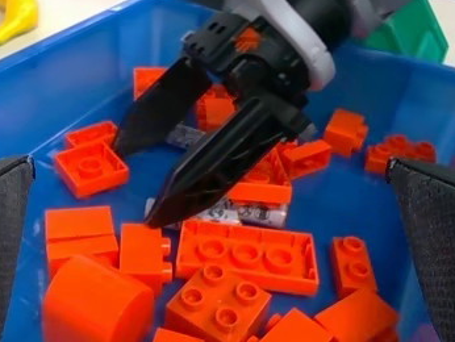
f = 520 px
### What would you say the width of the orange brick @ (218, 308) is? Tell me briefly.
roughly 1.2 in

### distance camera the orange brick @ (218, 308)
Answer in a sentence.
I'd say 7.6 in.

